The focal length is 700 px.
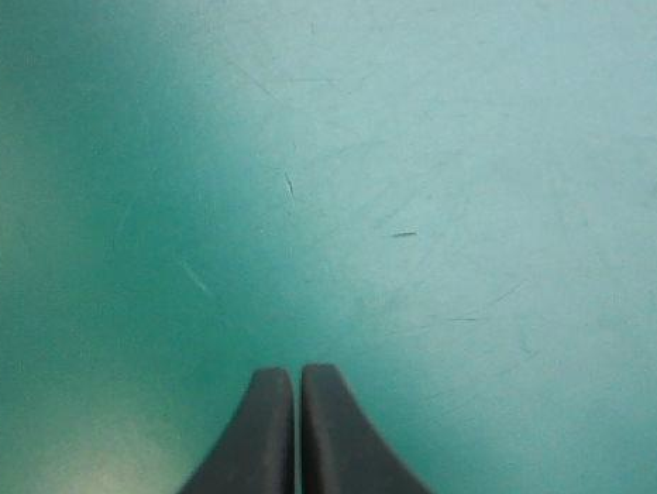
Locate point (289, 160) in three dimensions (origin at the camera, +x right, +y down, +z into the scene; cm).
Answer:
(-1.6, -3.6, 29.0)

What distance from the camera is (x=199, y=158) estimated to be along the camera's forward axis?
292 mm

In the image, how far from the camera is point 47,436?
272 mm

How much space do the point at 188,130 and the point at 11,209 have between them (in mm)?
82

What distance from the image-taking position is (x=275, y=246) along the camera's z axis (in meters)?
0.283

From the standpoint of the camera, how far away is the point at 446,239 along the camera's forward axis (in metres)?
0.280

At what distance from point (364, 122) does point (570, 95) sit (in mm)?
83

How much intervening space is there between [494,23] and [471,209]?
0.081m

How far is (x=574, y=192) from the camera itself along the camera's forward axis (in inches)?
11.08

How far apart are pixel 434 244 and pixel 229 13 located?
135 mm

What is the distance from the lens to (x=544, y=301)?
0.274 m

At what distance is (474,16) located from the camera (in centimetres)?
29.8

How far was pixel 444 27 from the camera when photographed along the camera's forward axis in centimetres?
29.7

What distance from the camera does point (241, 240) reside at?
0.284 meters

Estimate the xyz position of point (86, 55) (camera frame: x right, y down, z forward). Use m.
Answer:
(-0.107, -0.085, 0.303)

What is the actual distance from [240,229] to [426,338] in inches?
3.39

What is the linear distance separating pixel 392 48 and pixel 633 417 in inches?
6.74

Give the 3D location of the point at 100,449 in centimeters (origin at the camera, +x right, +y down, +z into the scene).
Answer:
(-8.9, 7.9, 27.1)
